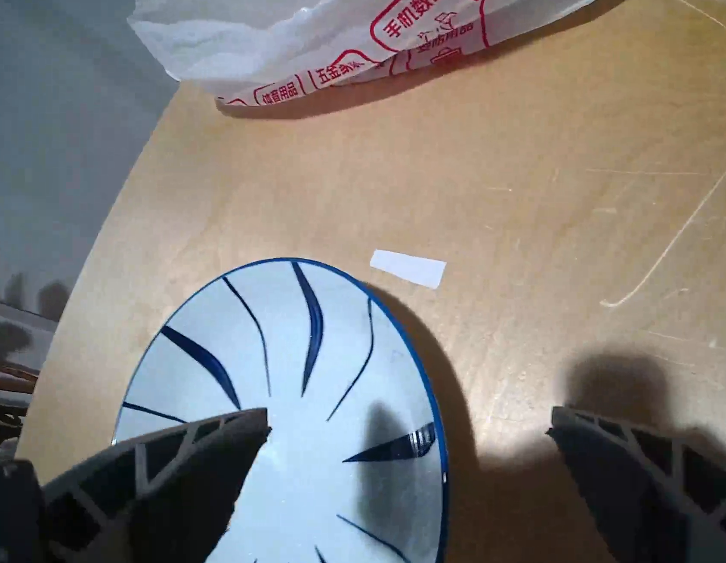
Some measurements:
> How far does the surface at x=38, y=286 lie from the point of view of this shot?
Its depth is about 51.5 inches.
> Work out whether the surface at x=497, y=82 or the surface at x=57, y=184 is the more distant one.
The surface at x=57, y=184 lies farther out.
> I want to know how far the surface at x=690, y=372 is from the camera.
About 5.2 inches from the camera.
